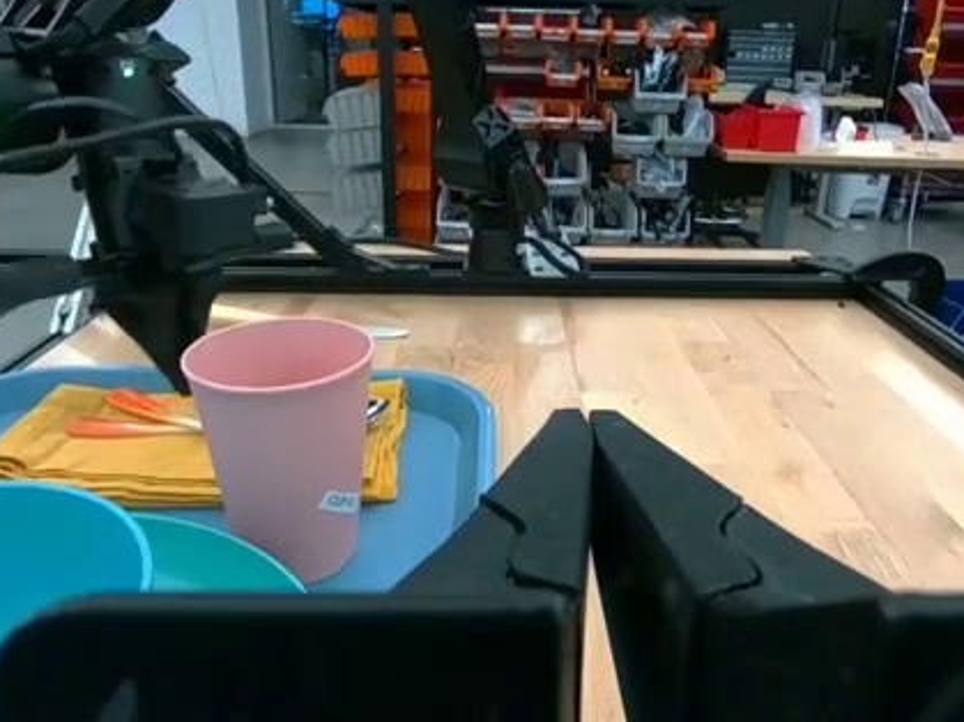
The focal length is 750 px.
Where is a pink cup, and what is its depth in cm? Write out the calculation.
Location: (300, 424)
Opposite edges: (208, 441), (361, 454)
Apparent size = √((361 - 208)² + (454 - 441)²) = 154 px
Actual size ≈ 6.3 cm
Distance from the camera = focal length · actual size / apparent size = 750 · 6.3 / 154 = 30.7 cm
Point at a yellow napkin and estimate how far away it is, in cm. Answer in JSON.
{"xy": [150, 472], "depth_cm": 39.1}
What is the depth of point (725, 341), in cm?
60.0
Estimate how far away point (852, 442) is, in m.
0.46
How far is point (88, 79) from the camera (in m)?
0.40
